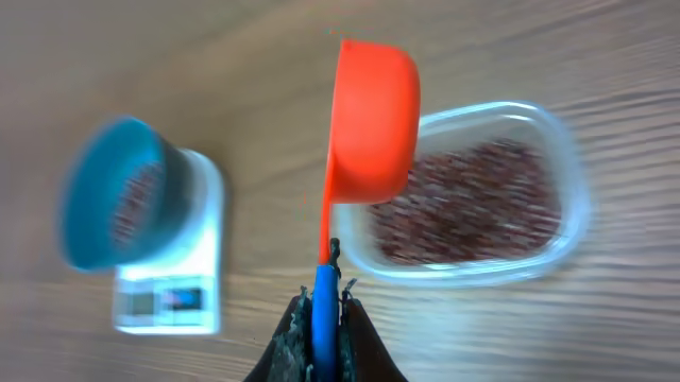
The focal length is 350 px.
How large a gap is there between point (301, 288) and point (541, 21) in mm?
334

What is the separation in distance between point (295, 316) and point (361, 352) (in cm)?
2.0

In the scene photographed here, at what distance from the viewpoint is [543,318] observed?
25.1 cm

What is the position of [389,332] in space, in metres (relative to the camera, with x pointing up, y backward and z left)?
(-0.123, -0.296, -0.045)

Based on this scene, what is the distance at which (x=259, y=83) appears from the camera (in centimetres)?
45.7

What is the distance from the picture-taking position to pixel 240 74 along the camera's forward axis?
481 millimetres

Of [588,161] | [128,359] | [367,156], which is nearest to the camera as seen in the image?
[367,156]

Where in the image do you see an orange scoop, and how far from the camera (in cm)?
(371, 121), 11.3 cm

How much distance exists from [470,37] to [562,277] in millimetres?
235

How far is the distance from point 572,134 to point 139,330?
0.49 meters

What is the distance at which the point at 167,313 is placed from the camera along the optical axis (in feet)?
1.29

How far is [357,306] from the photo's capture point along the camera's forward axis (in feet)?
0.28

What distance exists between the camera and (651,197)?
0.796 feet

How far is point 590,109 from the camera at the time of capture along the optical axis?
0.904 feet

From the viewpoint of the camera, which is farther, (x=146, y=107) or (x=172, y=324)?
(x=146, y=107)

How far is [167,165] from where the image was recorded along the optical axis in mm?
342

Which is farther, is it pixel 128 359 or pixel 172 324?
pixel 128 359

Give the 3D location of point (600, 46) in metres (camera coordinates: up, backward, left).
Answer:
(0.120, -0.285, -0.220)
